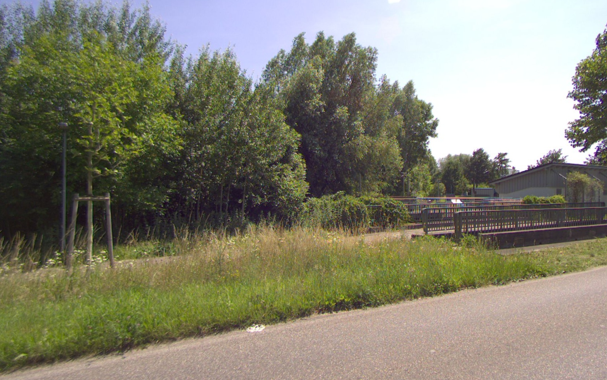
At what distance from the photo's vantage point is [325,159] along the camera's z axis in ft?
89.7

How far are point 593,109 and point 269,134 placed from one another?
20877mm

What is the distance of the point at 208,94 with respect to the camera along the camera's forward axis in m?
17.0

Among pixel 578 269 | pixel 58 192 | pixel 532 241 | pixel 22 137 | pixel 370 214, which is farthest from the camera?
pixel 370 214

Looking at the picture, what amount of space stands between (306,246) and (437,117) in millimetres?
44396

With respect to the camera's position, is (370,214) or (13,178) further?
(370,214)

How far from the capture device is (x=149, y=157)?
14859 mm

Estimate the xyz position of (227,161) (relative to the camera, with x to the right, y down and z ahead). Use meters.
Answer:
(-3.72, -1.36, 18.46)

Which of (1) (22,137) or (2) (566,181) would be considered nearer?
(1) (22,137)

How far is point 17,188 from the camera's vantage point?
1333 cm

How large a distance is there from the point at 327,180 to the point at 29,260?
60.0ft

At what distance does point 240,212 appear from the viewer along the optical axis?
18.0 m

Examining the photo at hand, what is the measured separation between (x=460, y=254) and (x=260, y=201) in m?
12.9

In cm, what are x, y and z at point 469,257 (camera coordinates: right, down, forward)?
(332, 129, 739)

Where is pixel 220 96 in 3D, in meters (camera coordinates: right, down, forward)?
(-3.55, -3.88, 16.32)

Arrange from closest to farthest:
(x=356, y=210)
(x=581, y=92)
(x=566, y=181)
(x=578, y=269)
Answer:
(x=578, y=269), (x=356, y=210), (x=581, y=92), (x=566, y=181)

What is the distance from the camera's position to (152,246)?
1359 centimetres

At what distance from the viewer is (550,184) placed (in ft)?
101

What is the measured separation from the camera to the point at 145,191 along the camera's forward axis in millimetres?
14519

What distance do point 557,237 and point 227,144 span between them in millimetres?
12907

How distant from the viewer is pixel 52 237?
518 inches

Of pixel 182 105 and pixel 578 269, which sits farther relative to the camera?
pixel 182 105

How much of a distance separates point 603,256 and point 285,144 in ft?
49.8
